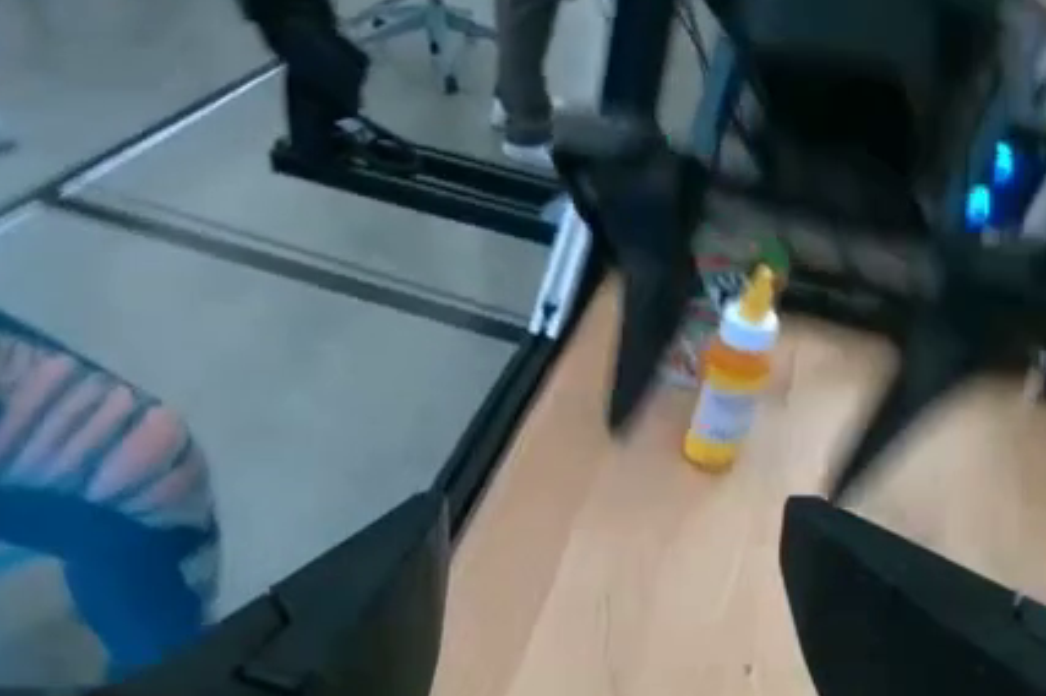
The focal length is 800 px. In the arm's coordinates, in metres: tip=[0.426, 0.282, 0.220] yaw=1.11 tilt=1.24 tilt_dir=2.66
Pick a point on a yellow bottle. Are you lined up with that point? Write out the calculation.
Yellow bottle: pixel (736, 361)
Spot straight below the gripper: below the picture
Offset right in the picture: about 0.095 m
Offset up in the picture: about 0.248 m
Picture right, in the arm's axes = (cos(yaw), sin(yaw)) = (cos(1.11), sin(1.11)) = (0.445, 0.896)
Picture up, in the arm's axes = (-sin(yaw), cos(yaw)) = (-0.896, 0.445)
Move = offset right * picture right + offset up * picture up = 0.095 * (0.445, 0.896) + 0.248 * (-0.896, 0.445) = (-0.180, 0.195) m
Goal = tip + move = (0.426, 0.282) + (-0.180, 0.195) = (0.246, 0.477) m
Length of the move = sqrt((-0.180)^2 + 0.195^2) = 0.265 m
Lined up (within 0.02 m)? 0.265 >= 0.02, so no
